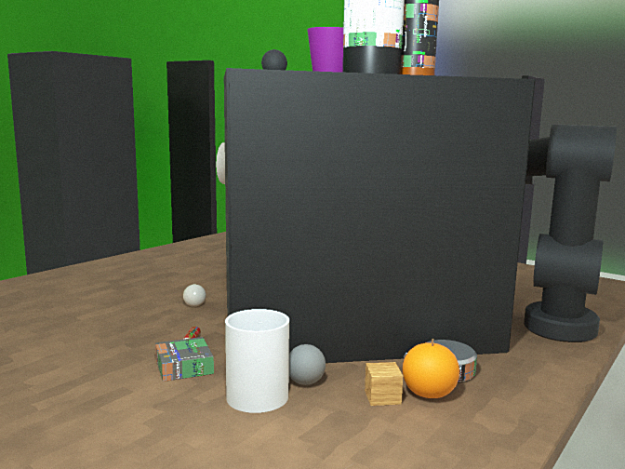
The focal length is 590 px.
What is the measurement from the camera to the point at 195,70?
2643 mm

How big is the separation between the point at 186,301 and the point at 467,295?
1.730 ft

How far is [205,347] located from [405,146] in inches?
16.50

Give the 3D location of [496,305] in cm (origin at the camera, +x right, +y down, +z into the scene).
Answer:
(29.1, 11.3, 92.4)

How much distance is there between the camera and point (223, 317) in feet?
3.554

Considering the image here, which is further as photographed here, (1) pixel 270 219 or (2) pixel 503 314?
(2) pixel 503 314

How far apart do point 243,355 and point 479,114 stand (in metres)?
0.478

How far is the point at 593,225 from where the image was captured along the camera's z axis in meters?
0.996

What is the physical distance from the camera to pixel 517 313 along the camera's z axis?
1131 mm

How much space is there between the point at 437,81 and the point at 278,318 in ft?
1.319

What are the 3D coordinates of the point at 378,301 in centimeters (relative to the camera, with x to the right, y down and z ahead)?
(10.1, 10.1, 89.0)

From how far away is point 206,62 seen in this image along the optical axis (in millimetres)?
2597

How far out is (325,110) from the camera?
816 mm

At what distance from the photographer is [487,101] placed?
2.787ft

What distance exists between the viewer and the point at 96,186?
253.5cm

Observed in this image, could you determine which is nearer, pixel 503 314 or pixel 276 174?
pixel 276 174

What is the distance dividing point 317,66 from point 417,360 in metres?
0.539

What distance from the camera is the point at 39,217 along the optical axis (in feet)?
8.378

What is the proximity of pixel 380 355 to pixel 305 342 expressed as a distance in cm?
12.2

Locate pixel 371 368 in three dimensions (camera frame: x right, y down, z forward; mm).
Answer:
(80, 180, 789)

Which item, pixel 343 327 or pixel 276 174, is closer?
pixel 276 174
